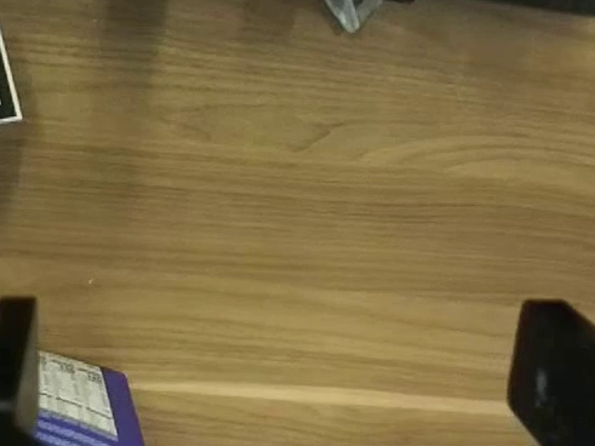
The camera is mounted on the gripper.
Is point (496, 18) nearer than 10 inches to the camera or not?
No
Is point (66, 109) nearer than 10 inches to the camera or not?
No
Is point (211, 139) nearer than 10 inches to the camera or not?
No
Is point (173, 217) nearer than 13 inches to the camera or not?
No
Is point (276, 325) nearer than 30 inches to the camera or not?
Yes
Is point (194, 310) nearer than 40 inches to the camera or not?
Yes
